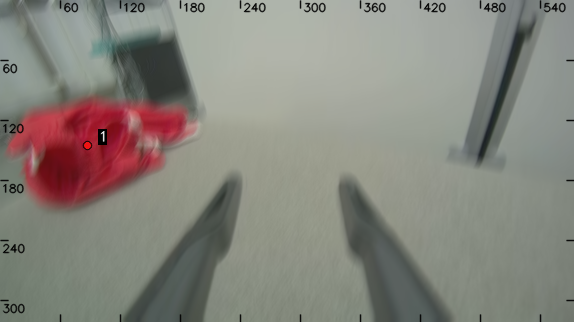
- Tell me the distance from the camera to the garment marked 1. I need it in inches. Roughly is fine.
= 13
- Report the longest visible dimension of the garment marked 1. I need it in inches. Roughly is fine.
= 10
